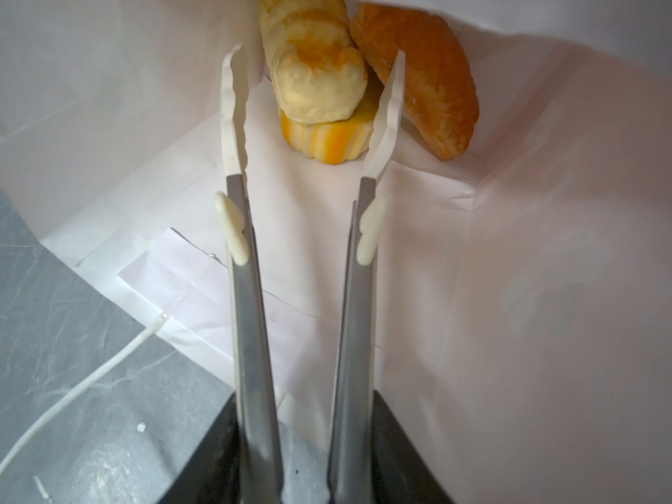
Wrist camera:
Input: Looking at the wrist camera feed, what's the up/down separation between the pale ridged roll at (x=313, y=79) and the gripper's pointing line in centimeters? Answer in JSON. Positive means down.
Output: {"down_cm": -9.4}
Input: Compute the distance along the gripper's forward axis from the finger tips to the pale ridged roll at (x=313, y=79). Answer in centimeters. Answer in JSON.
Output: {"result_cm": 14.1}
Input: Is the pale ridged roll at (x=313, y=79) left or right of the gripper, and by how much in centimeters? Answer in JSON. Positive means right.
Output: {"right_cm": 0.9}
